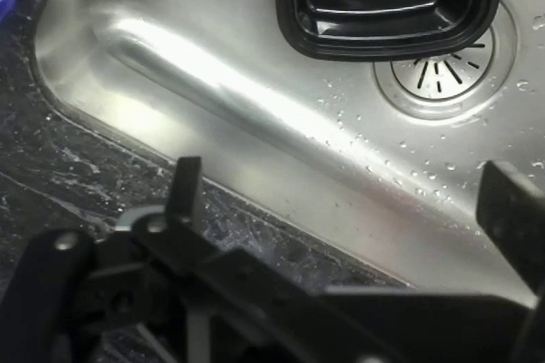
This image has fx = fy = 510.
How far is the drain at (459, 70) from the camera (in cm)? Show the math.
Real span ≈ 10.6 cm
Edges: (392, 102), (516, 44)
Apparent span = √((516 - 392)² + (102 - 44)²) = 137 px
Depth = focal length × real span / apparent span = 510 × 10.6 / 137 = 39.5 cm
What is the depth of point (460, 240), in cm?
45.7
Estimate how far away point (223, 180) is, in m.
0.323
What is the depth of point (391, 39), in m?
0.368
